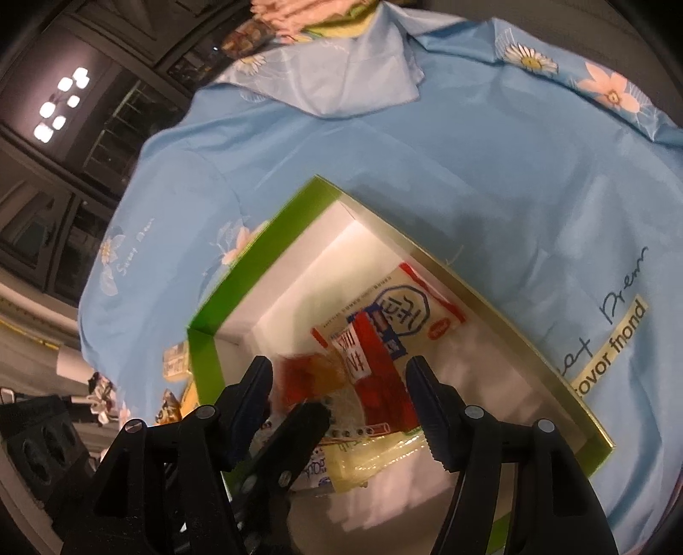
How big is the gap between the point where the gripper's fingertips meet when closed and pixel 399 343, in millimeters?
51

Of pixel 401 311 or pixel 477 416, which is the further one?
pixel 401 311

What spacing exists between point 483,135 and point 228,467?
0.338 meters

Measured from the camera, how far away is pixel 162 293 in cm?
50.8

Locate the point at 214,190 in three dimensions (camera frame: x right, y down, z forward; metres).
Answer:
(-0.248, -0.203, 0.454)

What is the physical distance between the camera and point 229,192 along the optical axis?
44.7cm

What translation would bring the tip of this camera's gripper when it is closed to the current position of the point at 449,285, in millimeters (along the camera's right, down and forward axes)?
(61, -40, 12)

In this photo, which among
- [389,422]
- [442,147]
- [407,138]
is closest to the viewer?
[389,422]

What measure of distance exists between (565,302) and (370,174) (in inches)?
9.49

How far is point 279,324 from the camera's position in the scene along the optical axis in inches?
10.36

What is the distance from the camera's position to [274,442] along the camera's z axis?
8.8 cm

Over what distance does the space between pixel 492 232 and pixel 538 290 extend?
0.062 meters

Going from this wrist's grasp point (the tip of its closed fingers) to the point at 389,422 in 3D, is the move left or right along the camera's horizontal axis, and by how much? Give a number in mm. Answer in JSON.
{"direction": "right", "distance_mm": 25}

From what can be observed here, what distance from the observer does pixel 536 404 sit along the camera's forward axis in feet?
0.398

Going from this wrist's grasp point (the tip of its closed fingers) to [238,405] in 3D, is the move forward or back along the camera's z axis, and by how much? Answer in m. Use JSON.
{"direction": "back", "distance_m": 0.049}

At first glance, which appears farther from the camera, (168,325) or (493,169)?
(168,325)

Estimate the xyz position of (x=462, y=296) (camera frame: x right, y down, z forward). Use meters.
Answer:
(0.067, 0.002, 0.133)

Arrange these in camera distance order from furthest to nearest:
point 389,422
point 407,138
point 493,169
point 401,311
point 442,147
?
point 407,138
point 442,147
point 493,169
point 401,311
point 389,422

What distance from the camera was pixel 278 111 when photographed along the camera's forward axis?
384mm

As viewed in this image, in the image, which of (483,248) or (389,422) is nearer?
(389,422)

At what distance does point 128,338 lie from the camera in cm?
54.1

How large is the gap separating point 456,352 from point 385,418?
74mm

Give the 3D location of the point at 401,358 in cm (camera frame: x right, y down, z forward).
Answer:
(3.8, 4.1, 15.7)

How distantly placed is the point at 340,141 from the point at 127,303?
0.615 m

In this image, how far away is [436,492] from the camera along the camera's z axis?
5.21 inches

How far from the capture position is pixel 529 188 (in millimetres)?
176

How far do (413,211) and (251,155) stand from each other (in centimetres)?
35.6
